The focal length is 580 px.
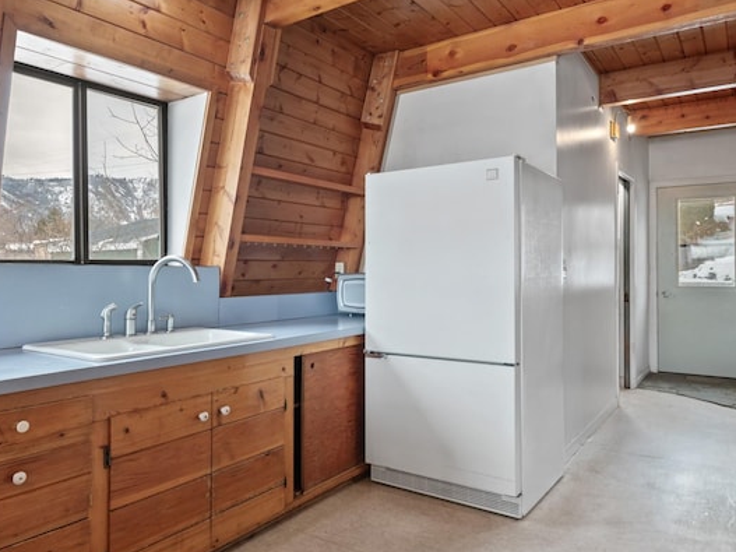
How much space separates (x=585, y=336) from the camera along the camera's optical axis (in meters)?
3.93

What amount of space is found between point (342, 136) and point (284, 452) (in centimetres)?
207

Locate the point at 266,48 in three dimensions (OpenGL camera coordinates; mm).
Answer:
(-506, 1127, -2865)

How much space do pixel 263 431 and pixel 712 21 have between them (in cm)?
295

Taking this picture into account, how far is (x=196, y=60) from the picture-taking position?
2.75 m

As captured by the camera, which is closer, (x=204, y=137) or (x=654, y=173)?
(x=204, y=137)

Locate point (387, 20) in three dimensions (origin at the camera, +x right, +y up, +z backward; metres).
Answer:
(0.11, 1.46, -3.31)

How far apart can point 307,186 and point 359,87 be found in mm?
764

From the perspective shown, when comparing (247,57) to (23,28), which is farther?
(247,57)

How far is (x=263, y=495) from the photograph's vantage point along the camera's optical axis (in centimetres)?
247

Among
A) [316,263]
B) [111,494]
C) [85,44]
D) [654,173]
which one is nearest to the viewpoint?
[111,494]

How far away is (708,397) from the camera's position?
16.6 ft

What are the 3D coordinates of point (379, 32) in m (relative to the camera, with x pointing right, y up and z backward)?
(0.07, 1.45, -3.47)

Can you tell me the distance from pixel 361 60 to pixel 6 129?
220 cm

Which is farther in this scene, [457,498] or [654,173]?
[654,173]

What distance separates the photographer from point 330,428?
9.54 feet

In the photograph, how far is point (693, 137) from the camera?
5926 millimetres

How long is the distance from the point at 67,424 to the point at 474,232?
184 cm

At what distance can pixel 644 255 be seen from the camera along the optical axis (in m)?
6.00

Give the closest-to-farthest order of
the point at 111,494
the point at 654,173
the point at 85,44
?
1. the point at 111,494
2. the point at 85,44
3. the point at 654,173

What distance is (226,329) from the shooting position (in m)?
3.05

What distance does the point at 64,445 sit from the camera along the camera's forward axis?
1757mm

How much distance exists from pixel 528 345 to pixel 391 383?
2.36 feet
